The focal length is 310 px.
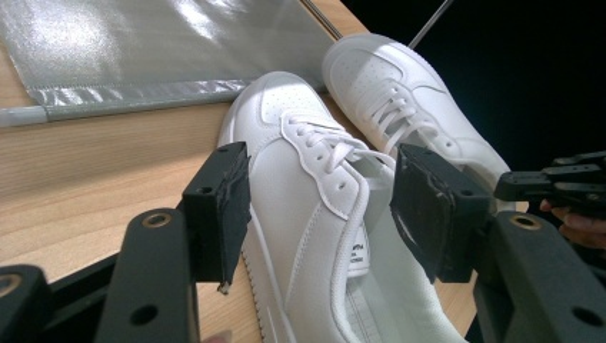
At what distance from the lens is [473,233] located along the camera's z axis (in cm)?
7.8

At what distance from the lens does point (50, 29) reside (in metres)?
0.250

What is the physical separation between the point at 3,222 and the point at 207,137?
141mm

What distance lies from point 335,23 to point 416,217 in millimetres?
571

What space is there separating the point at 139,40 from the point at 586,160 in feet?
1.454

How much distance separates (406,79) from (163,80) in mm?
241

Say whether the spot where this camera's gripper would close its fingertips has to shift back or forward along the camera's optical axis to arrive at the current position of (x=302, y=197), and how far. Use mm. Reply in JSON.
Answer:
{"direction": "forward", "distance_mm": 62}

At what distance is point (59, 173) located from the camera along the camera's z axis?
191 mm

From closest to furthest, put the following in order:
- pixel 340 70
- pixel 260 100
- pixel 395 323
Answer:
pixel 395 323 < pixel 260 100 < pixel 340 70

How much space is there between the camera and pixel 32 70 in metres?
0.219

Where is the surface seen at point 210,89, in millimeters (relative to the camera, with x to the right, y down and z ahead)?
(-90, -80, 300)

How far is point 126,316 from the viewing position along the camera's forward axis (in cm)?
5.0

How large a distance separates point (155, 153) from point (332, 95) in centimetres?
22.8

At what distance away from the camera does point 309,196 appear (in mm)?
172

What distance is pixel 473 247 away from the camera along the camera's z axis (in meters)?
0.079

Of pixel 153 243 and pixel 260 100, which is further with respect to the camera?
pixel 260 100

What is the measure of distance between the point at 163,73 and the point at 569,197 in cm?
38.2

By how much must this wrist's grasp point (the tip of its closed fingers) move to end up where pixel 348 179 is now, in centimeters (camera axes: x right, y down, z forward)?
(1.4, -0.4, 4.9)

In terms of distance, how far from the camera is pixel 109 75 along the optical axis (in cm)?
25.1

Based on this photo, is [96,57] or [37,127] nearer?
[37,127]

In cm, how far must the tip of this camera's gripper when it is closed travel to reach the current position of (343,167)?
6.1

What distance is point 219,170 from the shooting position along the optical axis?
3.50 inches

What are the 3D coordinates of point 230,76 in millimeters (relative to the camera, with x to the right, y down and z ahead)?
(-77, -101, 329)

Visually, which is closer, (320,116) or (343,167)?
(343,167)

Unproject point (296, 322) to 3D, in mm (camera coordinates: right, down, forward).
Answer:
(-3, 77, 158)

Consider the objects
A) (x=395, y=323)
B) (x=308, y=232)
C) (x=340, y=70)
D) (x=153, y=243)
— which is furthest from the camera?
(x=340, y=70)

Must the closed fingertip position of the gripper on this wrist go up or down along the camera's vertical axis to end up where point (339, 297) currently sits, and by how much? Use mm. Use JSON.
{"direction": "down", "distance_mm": 52}
